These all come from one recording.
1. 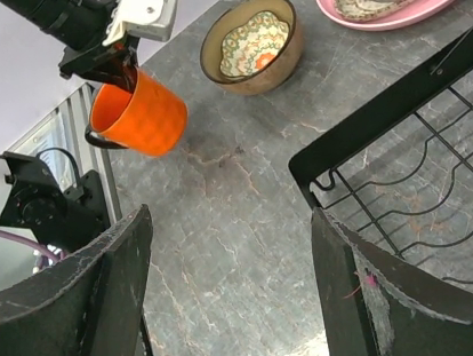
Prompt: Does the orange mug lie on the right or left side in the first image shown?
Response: Left

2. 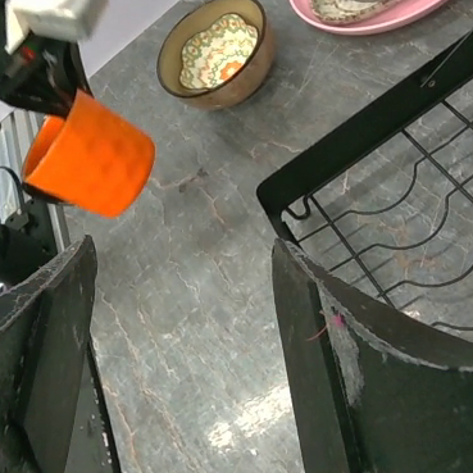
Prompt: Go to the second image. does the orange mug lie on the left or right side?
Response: Left

